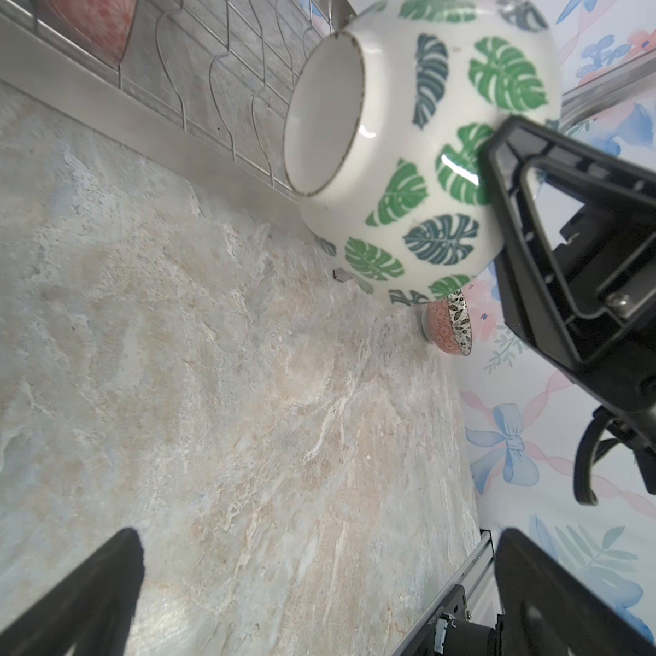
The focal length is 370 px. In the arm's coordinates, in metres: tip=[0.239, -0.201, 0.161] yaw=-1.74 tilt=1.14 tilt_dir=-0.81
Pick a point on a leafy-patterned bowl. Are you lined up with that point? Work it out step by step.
Leafy-patterned bowl: at (414, 83)
Spot straight below the gripper: (73, 519)
Gap right in the picture: about 0.001 m
Gap up in the picture: about 0.126 m
Picture right, in the arm's axes = (cos(yaw), sin(yaw)) = (cos(-1.74), sin(-1.74)) = (-0.168, -0.986)
Picture up, in the arm's axes = (-sin(yaw), cos(yaw)) = (0.986, -0.168)
Move = gap right * picture right + gap up * picture up = 0.001 * (-0.168, -0.986) + 0.126 * (0.986, -0.168) = (0.124, -0.022) m
Goal = tip + move = (0.239, -0.201) + (0.124, -0.022) = (0.363, -0.223) m
Distance to move = sqrt(0.124^2 + (-0.022)^2) = 0.126 m
Lined up (within 0.02 m)? 0.126 >= 0.02, so no
